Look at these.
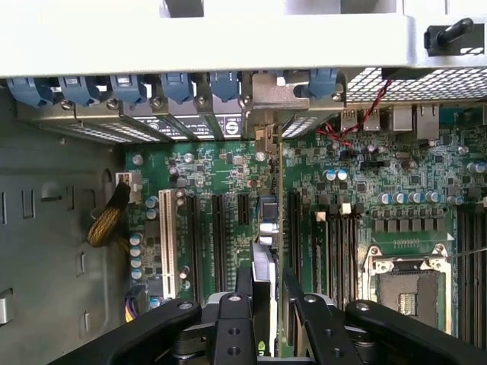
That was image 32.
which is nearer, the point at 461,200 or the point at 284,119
The point at 284,119.
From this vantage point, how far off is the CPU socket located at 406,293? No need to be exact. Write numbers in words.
Two hundred forty-nine millimetres.
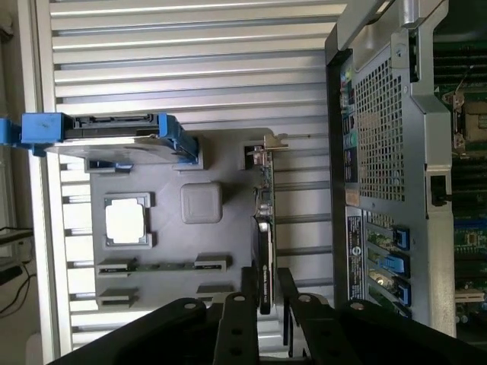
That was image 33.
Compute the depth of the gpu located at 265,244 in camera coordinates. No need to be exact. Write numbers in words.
Two hundred eighty-one millimetres.
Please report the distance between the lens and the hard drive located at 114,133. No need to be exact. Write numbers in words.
Two hundred three millimetres.
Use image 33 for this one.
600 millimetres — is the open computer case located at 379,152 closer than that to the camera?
Yep.
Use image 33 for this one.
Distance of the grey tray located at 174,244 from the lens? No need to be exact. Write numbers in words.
Three hundred fifty-five millimetres.
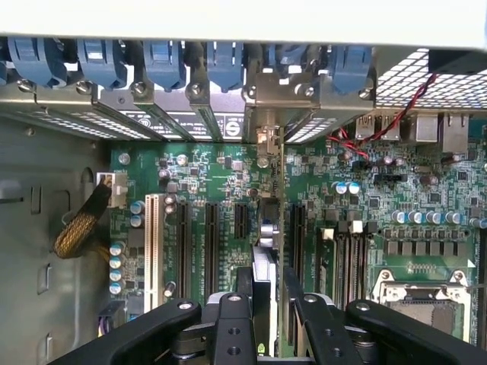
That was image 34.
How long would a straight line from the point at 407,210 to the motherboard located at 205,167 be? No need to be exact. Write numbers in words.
One hundred fifty-three millimetres.
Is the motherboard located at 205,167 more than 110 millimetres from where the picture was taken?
Yep.
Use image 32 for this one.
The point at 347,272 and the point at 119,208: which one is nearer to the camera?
The point at 119,208.
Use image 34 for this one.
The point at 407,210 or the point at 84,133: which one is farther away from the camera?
The point at 407,210.
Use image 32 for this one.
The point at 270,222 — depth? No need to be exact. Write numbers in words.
One hundred forty-seven millimetres.
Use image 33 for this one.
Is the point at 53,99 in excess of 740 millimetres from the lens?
Nope.
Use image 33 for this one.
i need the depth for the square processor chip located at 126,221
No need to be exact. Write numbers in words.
Three hundred thirty-nine millimetres.
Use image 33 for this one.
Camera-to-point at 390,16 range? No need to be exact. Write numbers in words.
Two hundred forty millimetres.
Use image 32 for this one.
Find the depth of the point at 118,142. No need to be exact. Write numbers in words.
Two hundred twenty-nine millimetres.
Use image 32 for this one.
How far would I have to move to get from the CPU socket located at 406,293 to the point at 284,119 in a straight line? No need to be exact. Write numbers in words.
One hundred ninety-eight millimetres.
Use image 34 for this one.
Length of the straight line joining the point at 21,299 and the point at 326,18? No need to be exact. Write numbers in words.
One hundred seventy-one millimetres.
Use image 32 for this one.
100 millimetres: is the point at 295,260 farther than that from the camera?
Yep.
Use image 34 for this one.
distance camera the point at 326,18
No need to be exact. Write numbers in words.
Sixty-six millimetres.
